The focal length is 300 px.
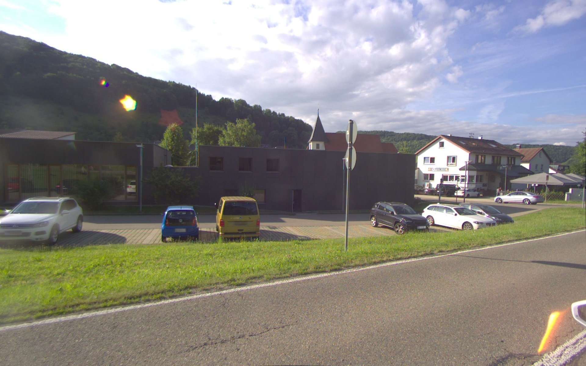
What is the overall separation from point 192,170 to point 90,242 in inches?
554

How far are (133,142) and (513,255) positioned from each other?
1000 inches

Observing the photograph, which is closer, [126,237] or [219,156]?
[126,237]

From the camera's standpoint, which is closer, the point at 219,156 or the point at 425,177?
the point at 219,156

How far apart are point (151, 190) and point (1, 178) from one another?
33.5ft

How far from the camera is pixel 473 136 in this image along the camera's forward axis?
193ft

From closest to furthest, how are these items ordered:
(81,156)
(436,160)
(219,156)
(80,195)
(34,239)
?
(34,239), (80,195), (81,156), (219,156), (436,160)

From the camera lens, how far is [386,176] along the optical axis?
31.4 meters

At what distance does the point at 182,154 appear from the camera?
172ft

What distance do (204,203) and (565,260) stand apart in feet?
78.8

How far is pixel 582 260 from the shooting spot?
621 cm

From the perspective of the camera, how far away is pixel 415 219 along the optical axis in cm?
1687

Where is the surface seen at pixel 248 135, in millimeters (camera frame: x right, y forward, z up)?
(-10262, 65798, 10361)

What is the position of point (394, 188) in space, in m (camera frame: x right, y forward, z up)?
(10.46, 31.79, -0.32)

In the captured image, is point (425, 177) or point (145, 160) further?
point (425, 177)

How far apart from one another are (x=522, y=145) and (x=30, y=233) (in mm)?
83590

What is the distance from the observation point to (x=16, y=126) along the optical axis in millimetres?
44692

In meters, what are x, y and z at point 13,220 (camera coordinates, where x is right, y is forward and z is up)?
(-10.54, 11.25, -1.29)

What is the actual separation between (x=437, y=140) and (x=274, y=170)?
39.4m

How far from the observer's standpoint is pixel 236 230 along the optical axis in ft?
43.5

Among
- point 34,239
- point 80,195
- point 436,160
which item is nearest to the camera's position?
point 34,239

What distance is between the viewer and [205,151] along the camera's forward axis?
25811mm

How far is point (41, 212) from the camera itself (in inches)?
483
